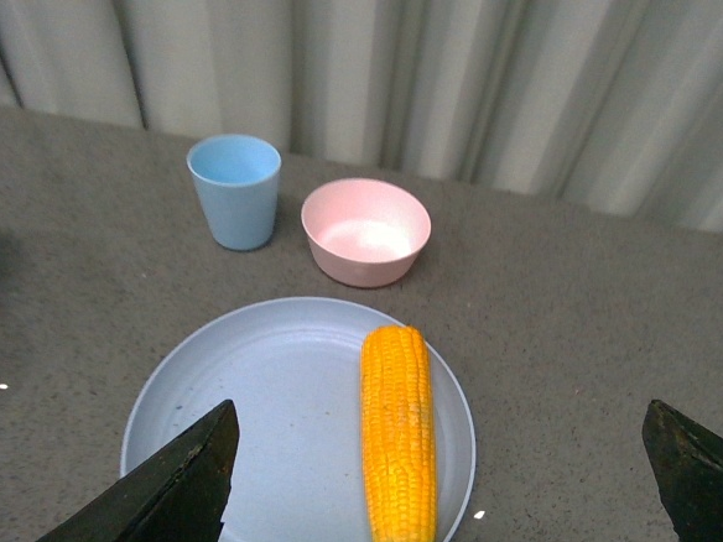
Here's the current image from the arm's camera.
alignment move for the corn (centimeters)?
Answer: 0.5 cm to the left; 14.7 cm down
find the forward offset of the corn from the fingertips along the gripper's axis
(in centimeters)
Answer: 15.0 cm
